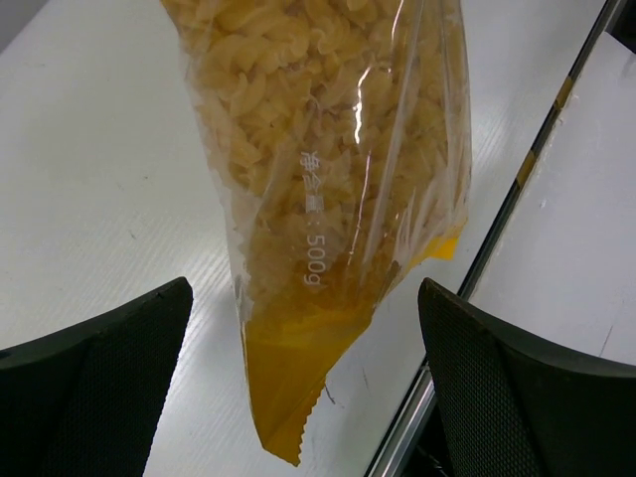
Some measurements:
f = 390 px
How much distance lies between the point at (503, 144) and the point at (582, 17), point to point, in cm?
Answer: As the crow flies, the point at (503, 144) to the point at (582, 17) is 19.0 centimeters.
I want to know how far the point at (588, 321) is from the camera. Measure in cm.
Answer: Along the camera's viewing axis, the point at (588, 321) is 38.6 centimeters out.
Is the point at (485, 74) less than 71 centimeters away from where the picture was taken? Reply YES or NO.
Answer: YES.
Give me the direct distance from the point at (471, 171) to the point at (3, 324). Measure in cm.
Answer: The point at (471, 171) and the point at (3, 324) sit about 42.3 centimeters from each other.
